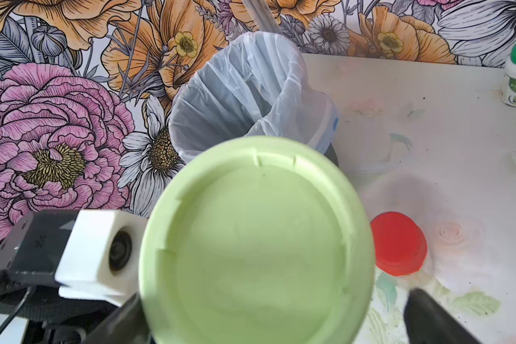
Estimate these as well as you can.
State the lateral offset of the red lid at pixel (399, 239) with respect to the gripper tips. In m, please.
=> Around 0.148 m to the right.
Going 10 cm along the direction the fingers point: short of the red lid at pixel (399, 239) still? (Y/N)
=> Y
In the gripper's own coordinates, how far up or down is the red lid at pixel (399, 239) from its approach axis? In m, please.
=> It's 0.164 m down.
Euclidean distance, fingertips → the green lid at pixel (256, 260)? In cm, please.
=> Approximately 1.6 cm.
